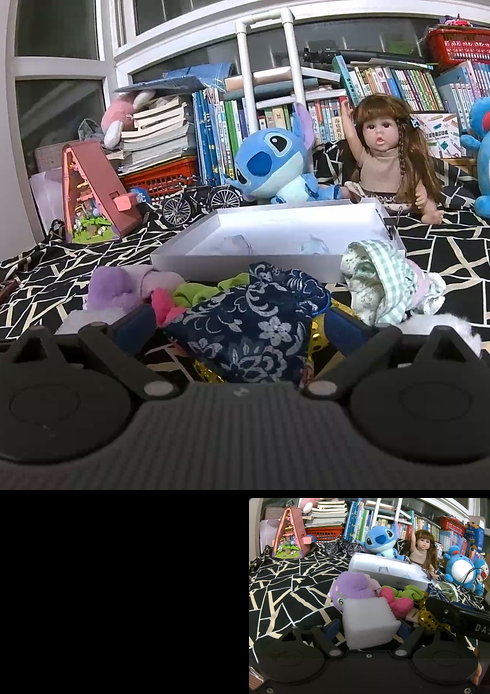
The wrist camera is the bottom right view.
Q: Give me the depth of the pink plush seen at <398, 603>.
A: roughly 19 centimeters
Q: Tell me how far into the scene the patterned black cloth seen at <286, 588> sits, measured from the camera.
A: roughly 21 centimeters
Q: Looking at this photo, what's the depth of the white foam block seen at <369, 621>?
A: roughly 12 centimeters
